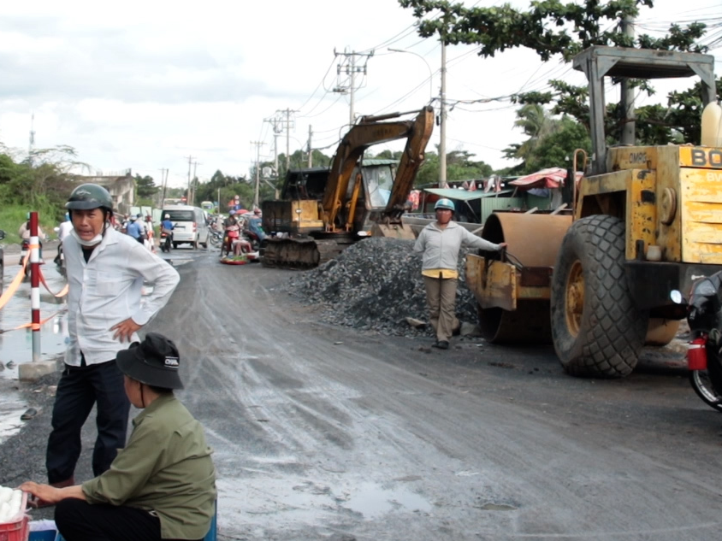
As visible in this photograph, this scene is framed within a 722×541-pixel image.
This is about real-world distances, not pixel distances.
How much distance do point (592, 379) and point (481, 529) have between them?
5.07m

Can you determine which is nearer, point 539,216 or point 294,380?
point 294,380

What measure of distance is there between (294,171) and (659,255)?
872 inches

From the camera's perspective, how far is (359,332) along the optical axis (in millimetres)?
14358

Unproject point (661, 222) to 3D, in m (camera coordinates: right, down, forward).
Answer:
(2.60, -0.41, 9.21)

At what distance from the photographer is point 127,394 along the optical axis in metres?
5.31

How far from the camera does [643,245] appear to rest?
9349mm

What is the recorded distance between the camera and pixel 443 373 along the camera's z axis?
10.7 metres

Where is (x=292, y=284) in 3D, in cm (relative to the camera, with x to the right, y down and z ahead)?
(-139, 27, 2224)

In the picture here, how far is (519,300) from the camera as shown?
11.8 metres

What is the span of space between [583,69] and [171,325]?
679 centimetres

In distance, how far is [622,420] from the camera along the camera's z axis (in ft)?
27.0

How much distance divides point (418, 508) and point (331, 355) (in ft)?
20.3

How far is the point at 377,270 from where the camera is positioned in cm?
1833

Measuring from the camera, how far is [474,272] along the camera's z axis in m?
12.9

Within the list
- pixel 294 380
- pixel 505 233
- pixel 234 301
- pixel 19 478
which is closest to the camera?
pixel 19 478

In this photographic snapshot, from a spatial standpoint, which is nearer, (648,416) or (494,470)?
(494,470)

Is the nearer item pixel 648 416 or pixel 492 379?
pixel 648 416

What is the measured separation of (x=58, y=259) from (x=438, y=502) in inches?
831

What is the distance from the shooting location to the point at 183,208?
1816 inches

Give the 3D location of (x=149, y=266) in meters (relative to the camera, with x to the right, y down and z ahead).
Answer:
(-1.11, -0.03, 5.79)

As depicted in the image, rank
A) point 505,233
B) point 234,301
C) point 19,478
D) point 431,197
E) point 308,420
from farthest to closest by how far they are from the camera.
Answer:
point 431,197 > point 234,301 > point 505,233 > point 308,420 > point 19,478

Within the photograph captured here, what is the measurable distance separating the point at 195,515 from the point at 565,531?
1.91 m
